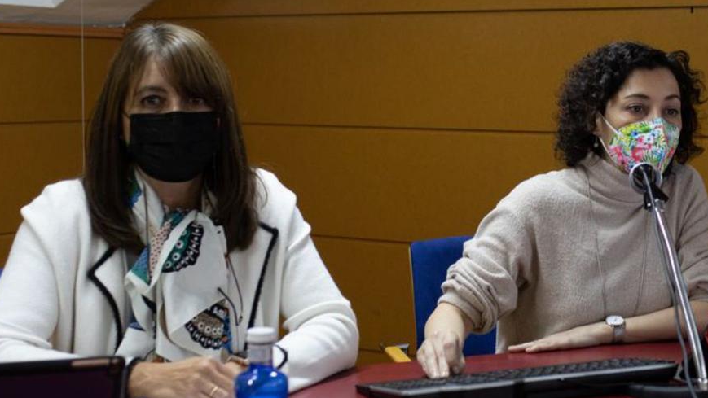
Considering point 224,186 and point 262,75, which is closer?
point 224,186

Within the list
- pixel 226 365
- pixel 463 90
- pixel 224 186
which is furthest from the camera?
pixel 463 90

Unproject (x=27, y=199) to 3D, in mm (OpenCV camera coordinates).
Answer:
(-1197, 3, 4314)

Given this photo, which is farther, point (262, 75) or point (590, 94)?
point (262, 75)

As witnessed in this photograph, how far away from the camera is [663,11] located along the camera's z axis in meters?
3.59

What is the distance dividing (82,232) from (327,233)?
2300 mm

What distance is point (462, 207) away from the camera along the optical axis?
158 inches

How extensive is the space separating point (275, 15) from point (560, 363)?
2.52 metres

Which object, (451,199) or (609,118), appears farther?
(451,199)

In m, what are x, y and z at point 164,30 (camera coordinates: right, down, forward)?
(-0.35, -0.31, 2.17)

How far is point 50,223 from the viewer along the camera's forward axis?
2.04m

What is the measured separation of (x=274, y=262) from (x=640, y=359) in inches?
27.6

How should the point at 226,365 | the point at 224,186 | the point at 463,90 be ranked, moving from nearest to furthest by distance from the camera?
the point at 226,365
the point at 224,186
the point at 463,90

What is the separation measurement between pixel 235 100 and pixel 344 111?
2.05 metres

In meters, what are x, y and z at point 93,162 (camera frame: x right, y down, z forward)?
(-0.47, -0.07, 2.14)

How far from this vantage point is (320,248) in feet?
14.2

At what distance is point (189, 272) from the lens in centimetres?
207

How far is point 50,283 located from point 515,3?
2266 mm

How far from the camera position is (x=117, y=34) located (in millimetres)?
4510

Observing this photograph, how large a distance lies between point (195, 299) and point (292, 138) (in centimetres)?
231

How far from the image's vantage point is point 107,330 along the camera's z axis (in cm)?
206

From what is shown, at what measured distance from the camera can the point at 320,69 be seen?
4257 mm

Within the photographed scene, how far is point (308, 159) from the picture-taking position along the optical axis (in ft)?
14.2
